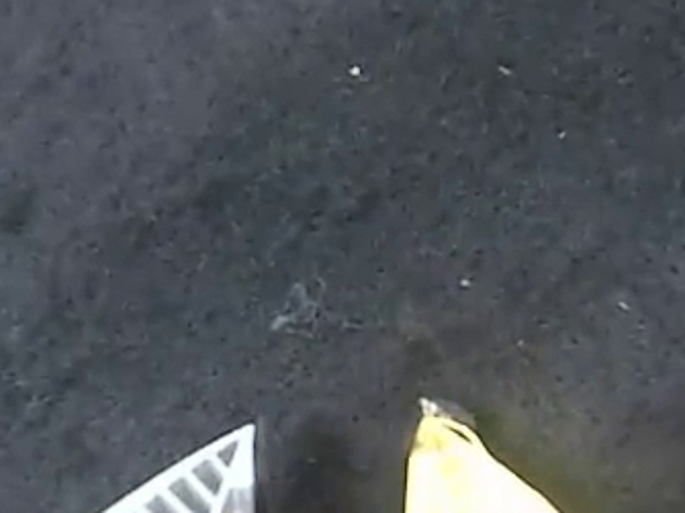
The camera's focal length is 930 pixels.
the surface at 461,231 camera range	127 mm
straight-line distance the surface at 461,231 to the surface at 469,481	35 mm
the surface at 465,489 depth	108 mm
